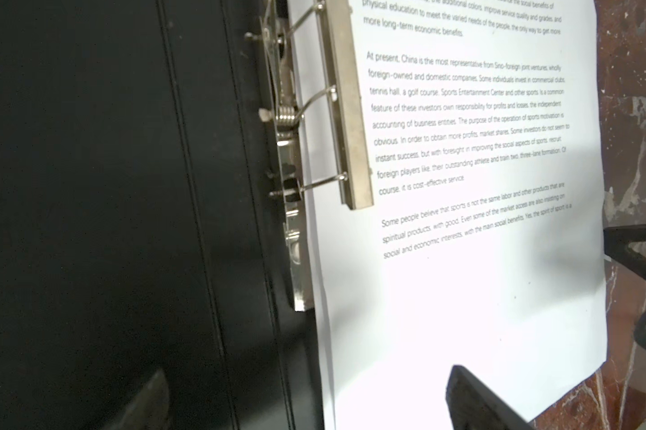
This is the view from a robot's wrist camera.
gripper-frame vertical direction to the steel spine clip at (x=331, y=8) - up
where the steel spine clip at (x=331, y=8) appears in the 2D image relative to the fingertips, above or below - above
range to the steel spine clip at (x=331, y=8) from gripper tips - 111 mm
